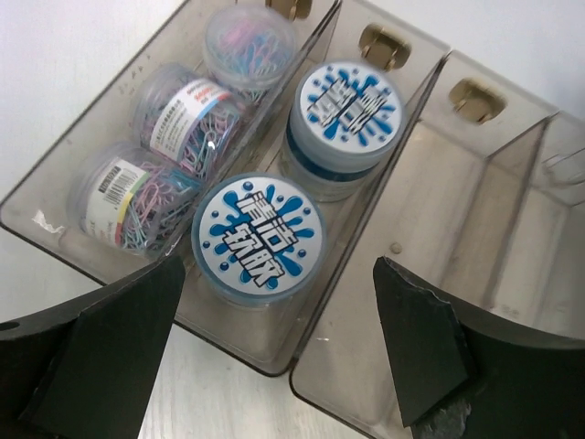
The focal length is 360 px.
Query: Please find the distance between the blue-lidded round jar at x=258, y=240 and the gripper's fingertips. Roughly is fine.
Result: 23 millimetres.
